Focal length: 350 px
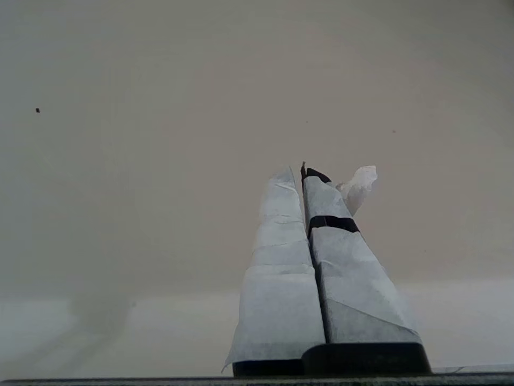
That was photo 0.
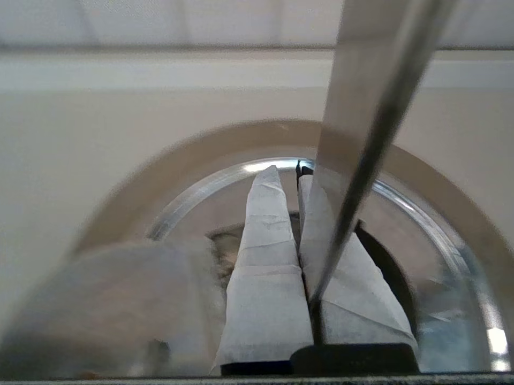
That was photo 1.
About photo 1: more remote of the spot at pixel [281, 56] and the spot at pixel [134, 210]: The spot at pixel [281, 56]
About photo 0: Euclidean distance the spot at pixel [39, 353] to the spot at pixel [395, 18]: 13.5 in
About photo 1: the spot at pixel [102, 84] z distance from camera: 11.9 in
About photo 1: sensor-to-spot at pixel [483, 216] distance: 9.9 in
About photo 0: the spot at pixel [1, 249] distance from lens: 9.0 in
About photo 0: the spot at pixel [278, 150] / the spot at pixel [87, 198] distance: 5.2 in
